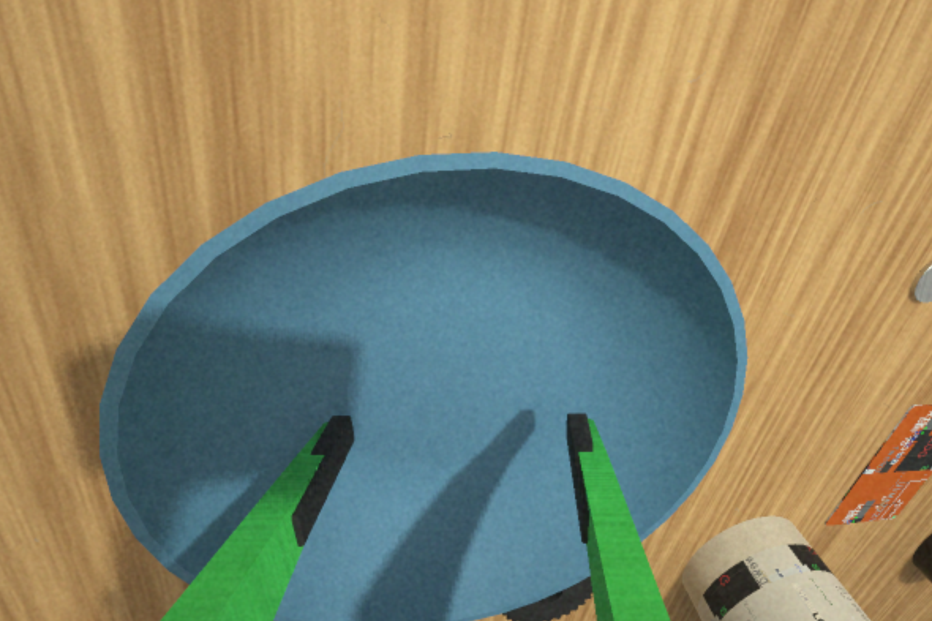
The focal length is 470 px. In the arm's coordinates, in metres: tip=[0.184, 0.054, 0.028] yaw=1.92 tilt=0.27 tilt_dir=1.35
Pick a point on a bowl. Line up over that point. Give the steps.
Bowl: pixel (428, 380)
Going straight down, the gripper lands at: (453, 387)
Gap right in the picture ≈ -0.007 m
Gap up in the picture ≈ 0.005 m
Picture right, in the arm's axes = (cos(yaw), sin(yaw)) = (cos(1.92), sin(1.92)) = (-0.342, 0.940)
Picture up, in the arm's axes = (-sin(yaw), cos(yaw)) = (-0.940, -0.342)
Move = gap right · picture right + gap up · picture up = -0.007 · (-0.342, 0.940) + 0.005 · (-0.940, -0.342) = (-0.002, -0.008) m
Goal = tip + move = (0.184, 0.054) + (-0.002, -0.008) = (0.182, 0.046) m
Length of the move = √((-0.002)² + (-0.008)²) = 0.008 m
Lined up before moving (within 0.02 m)? 0.008 < 0.02, so yes
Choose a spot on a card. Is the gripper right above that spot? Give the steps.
Card: pixel (905, 462)
Going straight down, the gripper lands at: (453, 387)
Gap right in the picture ≈ 0.227 m
Gap up in the picture ≈ -0.103 m
Picture right, in the arm's axes = (cos(yaw), sin(yaw)) = (cos(1.92), sin(1.92)) = (-0.342, 0.940)
Picture up, in the arm's axes = (-sin(yaw), cos(yaw)) = (-0.940, -0.342)
Move = gap right · picture right + gap up · picture up = 0.227 · (-0.342, 0.940) + (-0.103) · (-0.940, -0.342) = (0.019, 0.249) m
Goal = tip + move = (0.184, 0.054) + (0.019, 0.249) = (0.203, 0.303) m
Length of the move = √(0.019² + 0.249²) = 0.250 m
Lined up (within 0.02 m)? 0.250 ≥ 0.02, so no
